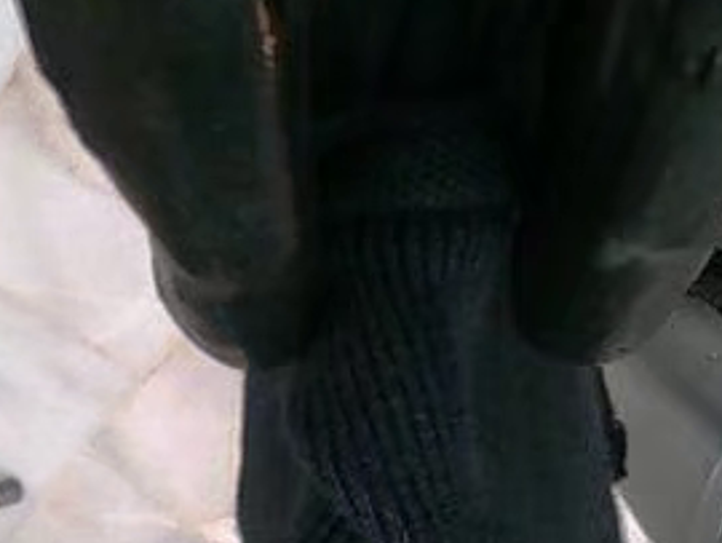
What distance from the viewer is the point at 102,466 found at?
1.058 metres

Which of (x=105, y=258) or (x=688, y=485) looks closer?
(x=688, y=485)

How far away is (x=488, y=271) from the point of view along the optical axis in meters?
0.085

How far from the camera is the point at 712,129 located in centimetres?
7.0

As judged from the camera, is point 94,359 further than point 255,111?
Yes

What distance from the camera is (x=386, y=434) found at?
8.0cm

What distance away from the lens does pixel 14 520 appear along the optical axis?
3.612 ft

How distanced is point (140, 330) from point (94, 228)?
0.104 metres

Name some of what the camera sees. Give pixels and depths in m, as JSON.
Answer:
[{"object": "dark garment", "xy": [437, 493], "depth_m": 0.079}]

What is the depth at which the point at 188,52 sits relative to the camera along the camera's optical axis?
62mm

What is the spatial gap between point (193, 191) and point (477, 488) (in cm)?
3.1

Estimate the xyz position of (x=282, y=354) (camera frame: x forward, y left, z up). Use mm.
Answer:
(86, 6, -7)

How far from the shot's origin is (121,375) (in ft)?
3.311

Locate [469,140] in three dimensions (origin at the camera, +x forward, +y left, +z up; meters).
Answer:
(0.086, -0.008, 0.010)

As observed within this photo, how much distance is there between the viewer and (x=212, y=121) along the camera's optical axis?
65 millimetres

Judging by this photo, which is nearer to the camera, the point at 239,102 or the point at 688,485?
the point at 239,102
